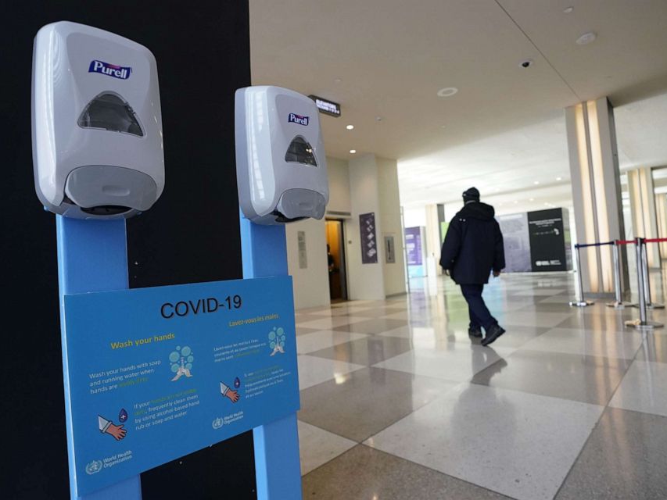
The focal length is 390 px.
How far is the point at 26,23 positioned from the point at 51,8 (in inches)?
3.2

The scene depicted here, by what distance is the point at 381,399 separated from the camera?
2655mm

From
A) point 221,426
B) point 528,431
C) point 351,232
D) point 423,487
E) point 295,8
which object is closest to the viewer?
point 221,426

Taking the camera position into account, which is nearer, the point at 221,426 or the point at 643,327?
the point at 221,426

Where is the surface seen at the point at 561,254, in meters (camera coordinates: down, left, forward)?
(0.18, -9.25, 15.54)

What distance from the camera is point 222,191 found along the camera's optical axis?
4.64ft

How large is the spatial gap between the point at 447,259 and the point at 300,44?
3.14 metres

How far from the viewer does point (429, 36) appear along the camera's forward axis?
4.69 m

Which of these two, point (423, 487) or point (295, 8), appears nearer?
point (423, 487)

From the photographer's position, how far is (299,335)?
17.8ft

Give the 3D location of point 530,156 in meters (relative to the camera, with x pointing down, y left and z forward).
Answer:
(-2.79, -5.89, 11.48)

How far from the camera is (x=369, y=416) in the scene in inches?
94.3

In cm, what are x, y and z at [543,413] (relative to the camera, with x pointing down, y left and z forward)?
(96, -124, 226)

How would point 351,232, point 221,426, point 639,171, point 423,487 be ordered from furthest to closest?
1. point 639,171
2. point 351,232
3. point 423,487
4. point 221,426

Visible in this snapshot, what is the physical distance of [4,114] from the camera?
97 cm

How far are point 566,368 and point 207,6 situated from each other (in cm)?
340

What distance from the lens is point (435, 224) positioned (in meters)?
20.1

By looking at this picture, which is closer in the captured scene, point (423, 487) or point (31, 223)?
point (31, 223)

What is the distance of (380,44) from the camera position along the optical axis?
482 centimetres

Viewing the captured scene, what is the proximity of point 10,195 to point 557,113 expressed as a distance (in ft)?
30.0

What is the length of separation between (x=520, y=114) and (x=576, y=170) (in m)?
1.57

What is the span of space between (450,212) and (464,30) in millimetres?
21029

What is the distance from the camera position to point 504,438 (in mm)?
1981
